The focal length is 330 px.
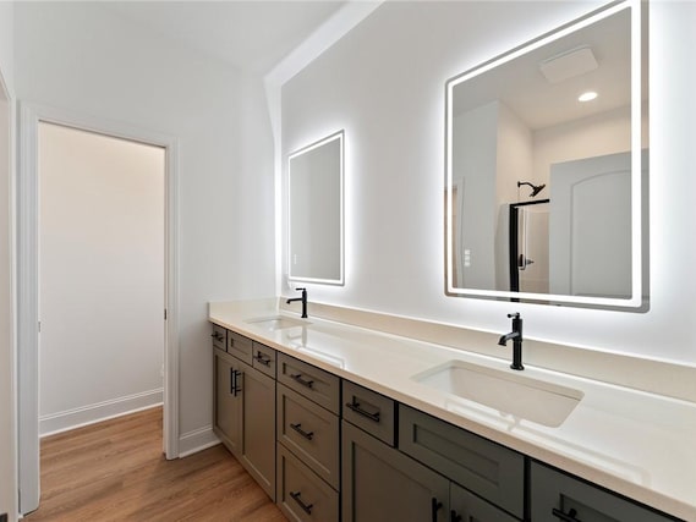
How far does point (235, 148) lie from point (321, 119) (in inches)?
28.2

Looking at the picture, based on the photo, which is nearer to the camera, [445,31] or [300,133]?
[445,31]

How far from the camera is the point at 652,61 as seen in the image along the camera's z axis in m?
1.02

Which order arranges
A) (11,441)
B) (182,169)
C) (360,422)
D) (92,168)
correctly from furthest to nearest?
(92,168) → (182,169) → (11,441) → (360,422)

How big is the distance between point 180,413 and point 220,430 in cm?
29

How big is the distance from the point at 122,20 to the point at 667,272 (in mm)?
3045

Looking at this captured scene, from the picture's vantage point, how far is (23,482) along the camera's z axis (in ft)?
5.84

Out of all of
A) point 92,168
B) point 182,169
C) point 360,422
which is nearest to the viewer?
point 360,422

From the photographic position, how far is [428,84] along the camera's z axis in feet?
5.43

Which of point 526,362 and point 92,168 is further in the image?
point 92,168

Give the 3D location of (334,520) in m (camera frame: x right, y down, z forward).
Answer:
(-0.05, 1.02, 1.31)

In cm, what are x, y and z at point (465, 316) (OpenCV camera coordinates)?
(54, 25, 151)

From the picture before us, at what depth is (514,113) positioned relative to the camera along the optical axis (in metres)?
1.36

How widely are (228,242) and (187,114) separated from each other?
36.4 inches

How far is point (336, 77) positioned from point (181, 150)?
1163mm

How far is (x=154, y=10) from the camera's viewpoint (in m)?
2.05

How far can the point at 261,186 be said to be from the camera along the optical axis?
2.70 m

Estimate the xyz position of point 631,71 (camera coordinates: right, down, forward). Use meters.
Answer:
(0.93, -0.62, 1.05)

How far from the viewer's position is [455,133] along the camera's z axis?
1.54m

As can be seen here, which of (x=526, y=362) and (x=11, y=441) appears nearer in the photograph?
(x=526, y=362)

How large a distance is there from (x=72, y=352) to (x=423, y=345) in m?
2.76

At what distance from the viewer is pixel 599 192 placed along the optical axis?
1.12 metres

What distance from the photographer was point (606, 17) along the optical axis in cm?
111
